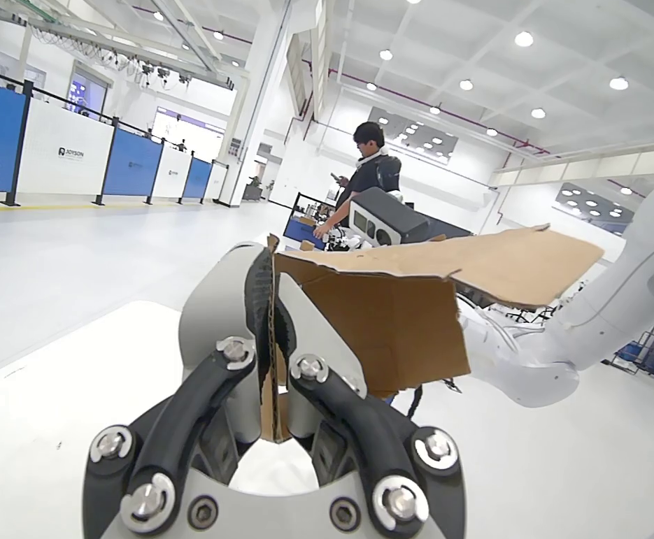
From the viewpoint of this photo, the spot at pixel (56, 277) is 73.8 inches away.
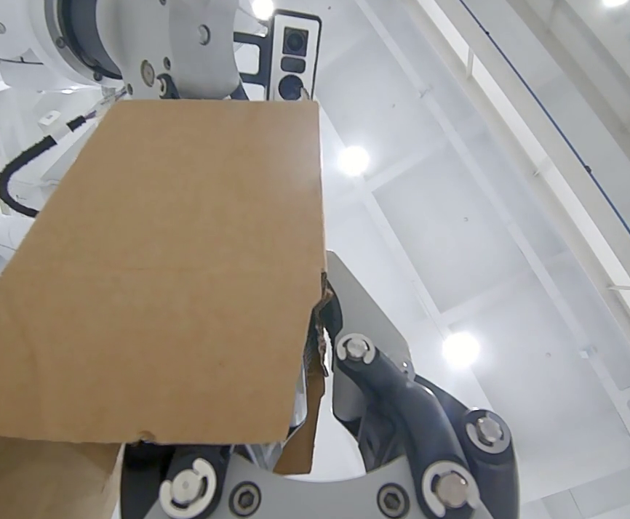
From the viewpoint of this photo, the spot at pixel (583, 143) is 157.0 inches away.
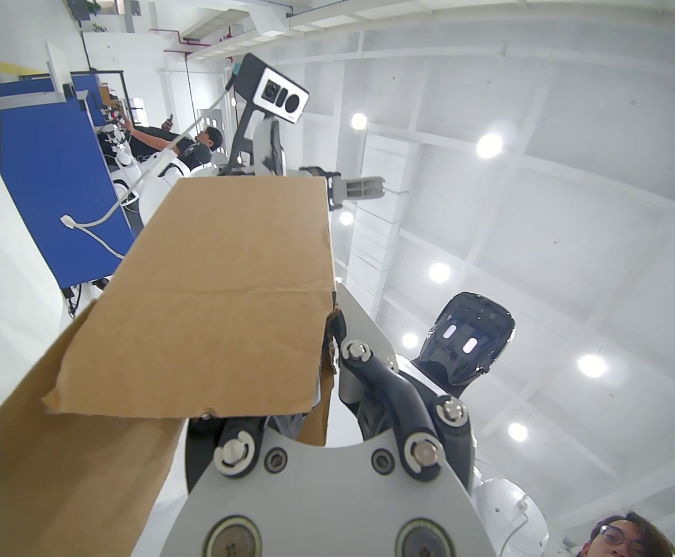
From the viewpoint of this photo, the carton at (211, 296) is 3.3 inches away.
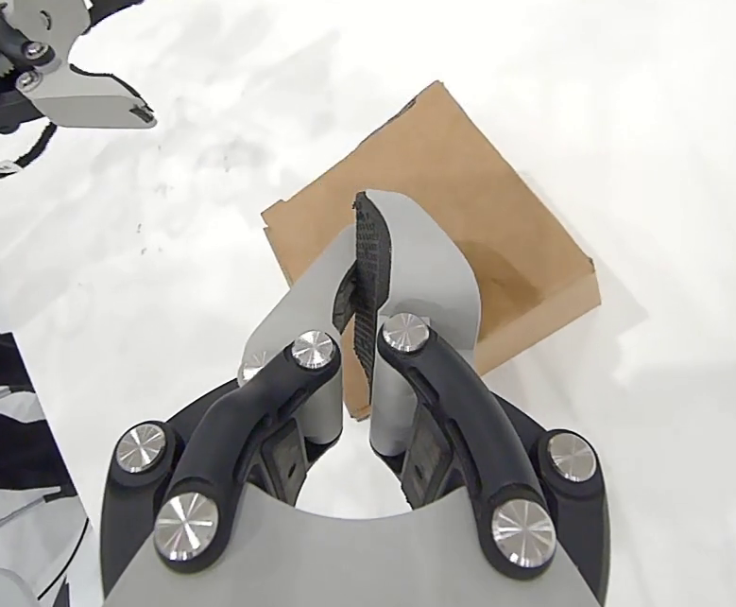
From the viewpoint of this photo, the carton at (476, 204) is 5.3 inches away.
